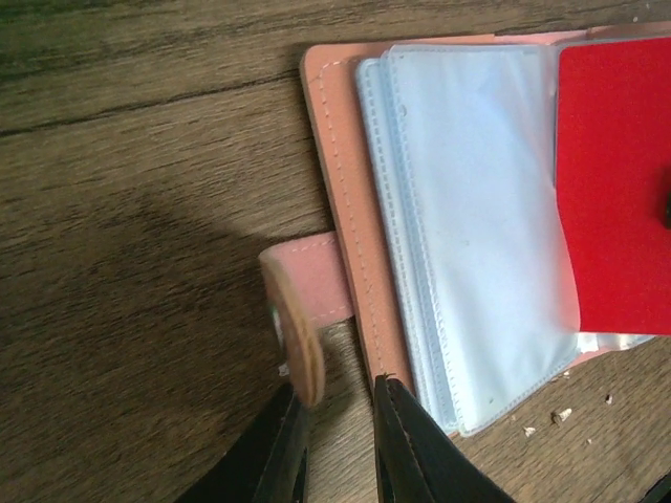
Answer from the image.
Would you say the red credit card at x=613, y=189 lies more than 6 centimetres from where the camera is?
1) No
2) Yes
2

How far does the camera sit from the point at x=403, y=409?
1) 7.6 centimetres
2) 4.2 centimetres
1

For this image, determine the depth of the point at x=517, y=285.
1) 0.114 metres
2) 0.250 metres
1

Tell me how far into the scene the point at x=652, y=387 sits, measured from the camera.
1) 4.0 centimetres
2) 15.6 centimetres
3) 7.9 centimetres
2

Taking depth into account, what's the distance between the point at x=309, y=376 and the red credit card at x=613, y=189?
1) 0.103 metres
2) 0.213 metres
1

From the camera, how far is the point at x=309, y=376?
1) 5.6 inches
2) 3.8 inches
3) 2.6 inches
2

